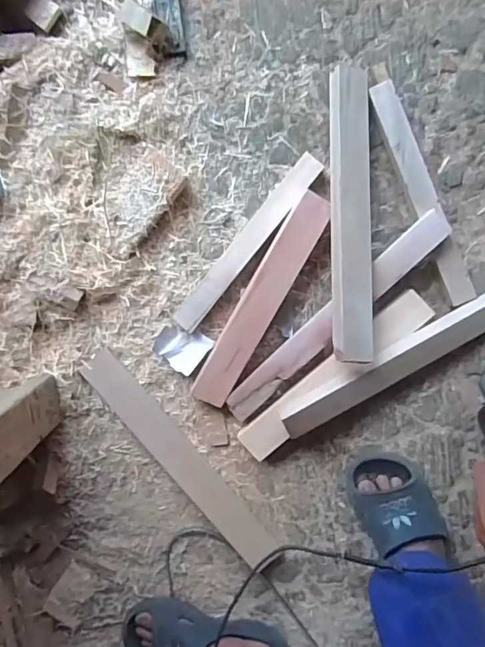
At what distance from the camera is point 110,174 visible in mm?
777

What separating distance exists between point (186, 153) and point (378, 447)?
1.896ft

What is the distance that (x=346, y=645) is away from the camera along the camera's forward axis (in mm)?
832

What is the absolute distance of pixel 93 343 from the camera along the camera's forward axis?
0.80 meters

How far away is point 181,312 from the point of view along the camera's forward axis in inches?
30.65

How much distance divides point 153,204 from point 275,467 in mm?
479

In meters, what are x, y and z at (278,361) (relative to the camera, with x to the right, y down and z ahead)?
(0.057, 0.060, 0.766)

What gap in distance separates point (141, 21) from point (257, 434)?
2.148 feet

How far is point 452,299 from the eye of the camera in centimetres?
75.4

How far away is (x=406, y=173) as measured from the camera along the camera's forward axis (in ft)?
2.44

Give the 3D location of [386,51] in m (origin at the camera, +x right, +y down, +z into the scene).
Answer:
(0.226, -0.428, 0.753)

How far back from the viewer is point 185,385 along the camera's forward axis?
2.652ft

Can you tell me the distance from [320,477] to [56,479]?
1.424ft

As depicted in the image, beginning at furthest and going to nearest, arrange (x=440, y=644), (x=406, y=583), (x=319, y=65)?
1. (x=319, y=65)
2. (x=406, y=583)
3. (x=440, y=644)

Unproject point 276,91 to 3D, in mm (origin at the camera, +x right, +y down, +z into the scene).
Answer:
(54, -371, 764)

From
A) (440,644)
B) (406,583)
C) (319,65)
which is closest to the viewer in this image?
(440,644)

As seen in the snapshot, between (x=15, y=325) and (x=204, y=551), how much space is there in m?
0.49

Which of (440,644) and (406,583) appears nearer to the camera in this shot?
(440,644)

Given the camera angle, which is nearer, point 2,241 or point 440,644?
point 440,644

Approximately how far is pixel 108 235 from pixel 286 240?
28.2 cm

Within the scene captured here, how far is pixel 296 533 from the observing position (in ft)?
2.69

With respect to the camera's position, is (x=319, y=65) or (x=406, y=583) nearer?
(x=406, y=583)

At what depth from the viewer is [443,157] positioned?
0.77 metres
